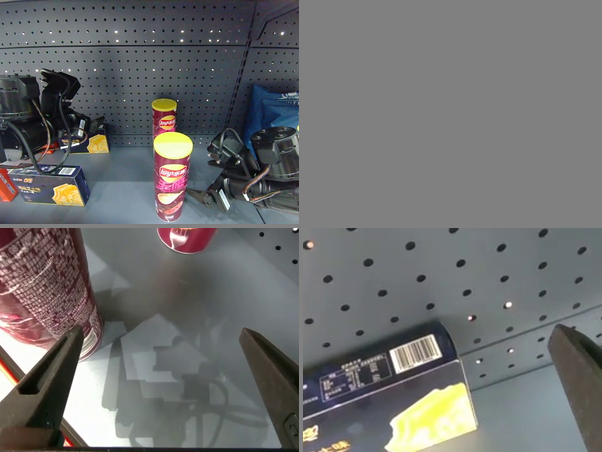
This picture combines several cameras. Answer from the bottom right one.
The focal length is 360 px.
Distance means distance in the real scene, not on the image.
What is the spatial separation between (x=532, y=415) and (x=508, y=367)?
4.3 centimetres

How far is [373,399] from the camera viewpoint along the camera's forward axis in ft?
0.739

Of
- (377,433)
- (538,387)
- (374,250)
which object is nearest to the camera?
(374,250)

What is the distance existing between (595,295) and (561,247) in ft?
0.201

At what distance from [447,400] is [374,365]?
0.055m

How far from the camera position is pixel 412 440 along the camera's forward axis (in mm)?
279

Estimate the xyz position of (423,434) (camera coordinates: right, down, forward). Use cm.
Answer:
(-2.2, 7.2, 27.8)

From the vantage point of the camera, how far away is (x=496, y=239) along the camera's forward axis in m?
0.221

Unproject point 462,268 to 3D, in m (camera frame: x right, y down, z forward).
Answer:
(0.005, -0.043, 0.228)

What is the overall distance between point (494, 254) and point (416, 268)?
1.88 inches

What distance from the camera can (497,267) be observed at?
0.237m

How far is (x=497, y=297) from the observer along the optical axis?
256 millimetres

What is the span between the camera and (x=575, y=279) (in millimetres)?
265

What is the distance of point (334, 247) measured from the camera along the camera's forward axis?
0.190 metres

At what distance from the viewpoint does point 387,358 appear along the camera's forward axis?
0.235m

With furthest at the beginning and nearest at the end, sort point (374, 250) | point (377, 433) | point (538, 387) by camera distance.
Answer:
point (538, 387), point (377, 433), point (374, 250)

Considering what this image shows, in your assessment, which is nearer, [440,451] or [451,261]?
[451,261]

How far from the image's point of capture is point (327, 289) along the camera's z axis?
0.207 meters

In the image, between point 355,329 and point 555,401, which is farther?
point 555,401

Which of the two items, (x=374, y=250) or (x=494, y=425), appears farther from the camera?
(x=494, y=425)

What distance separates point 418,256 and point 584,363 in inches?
5.03

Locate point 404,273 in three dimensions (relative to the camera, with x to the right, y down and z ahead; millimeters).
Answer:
(-28, -39, 218)

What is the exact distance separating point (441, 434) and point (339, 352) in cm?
10.5
